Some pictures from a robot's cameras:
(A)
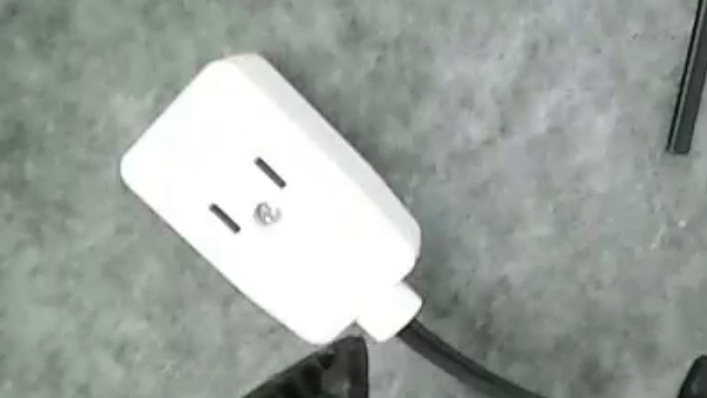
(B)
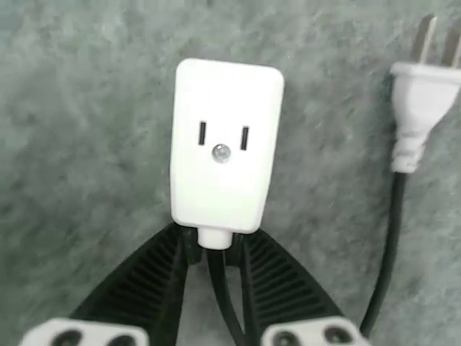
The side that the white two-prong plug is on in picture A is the left.
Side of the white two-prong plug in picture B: right.
